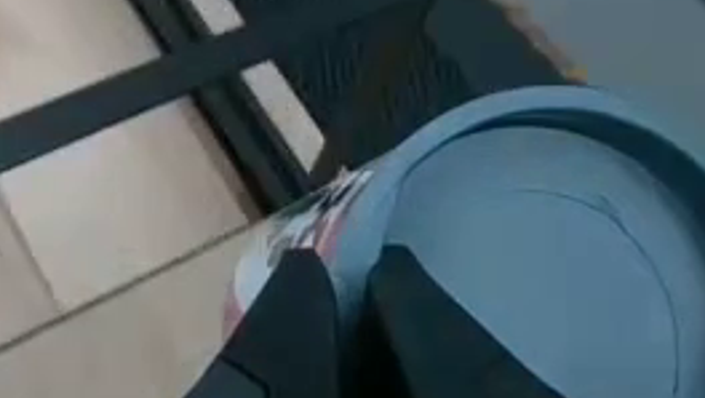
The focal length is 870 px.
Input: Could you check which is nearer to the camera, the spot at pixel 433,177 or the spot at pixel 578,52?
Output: The spot at pixel 433,177 is closest.
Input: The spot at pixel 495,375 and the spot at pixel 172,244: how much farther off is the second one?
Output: The spot at pixel 172,244 sits 282 millimetres further back.
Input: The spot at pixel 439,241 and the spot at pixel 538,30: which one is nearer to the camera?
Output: The spot at pixel 439,241.
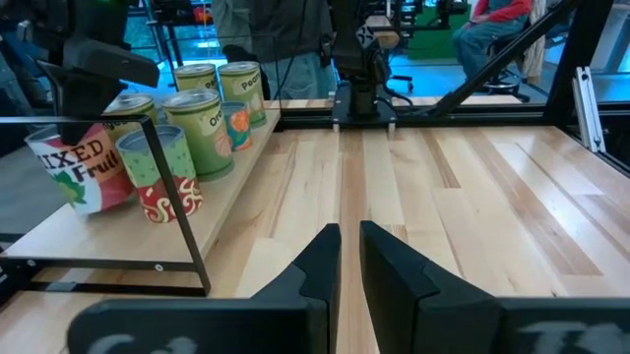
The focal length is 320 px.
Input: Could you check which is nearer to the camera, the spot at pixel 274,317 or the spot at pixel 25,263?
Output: The spot at pixel 274,317 is closest.
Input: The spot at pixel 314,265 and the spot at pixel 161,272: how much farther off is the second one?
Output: The spot at pixel 161,272 sits 259 millimetres further back.
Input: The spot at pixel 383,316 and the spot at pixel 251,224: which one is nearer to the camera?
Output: The spot at pixel 383,316.
